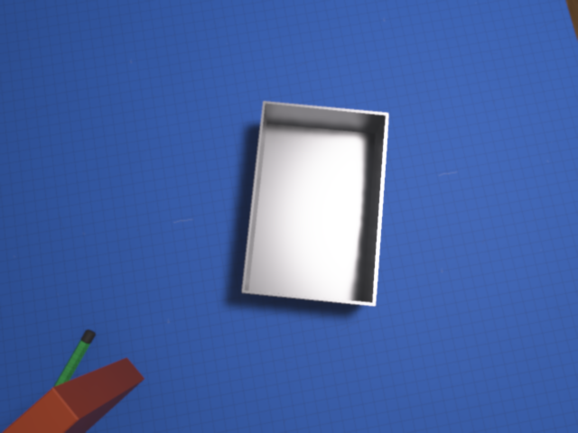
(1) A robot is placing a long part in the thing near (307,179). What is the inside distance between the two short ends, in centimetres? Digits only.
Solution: 14.9
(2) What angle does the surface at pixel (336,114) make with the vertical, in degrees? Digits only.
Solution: 1
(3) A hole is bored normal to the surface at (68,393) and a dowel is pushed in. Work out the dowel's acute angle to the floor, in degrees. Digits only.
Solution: 0
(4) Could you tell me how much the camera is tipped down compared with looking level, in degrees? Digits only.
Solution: 81
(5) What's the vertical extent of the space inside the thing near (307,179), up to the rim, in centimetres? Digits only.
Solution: 4.7
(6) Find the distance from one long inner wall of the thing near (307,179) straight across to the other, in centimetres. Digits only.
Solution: 9.7
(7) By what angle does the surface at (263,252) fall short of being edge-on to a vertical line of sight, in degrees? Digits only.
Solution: 90
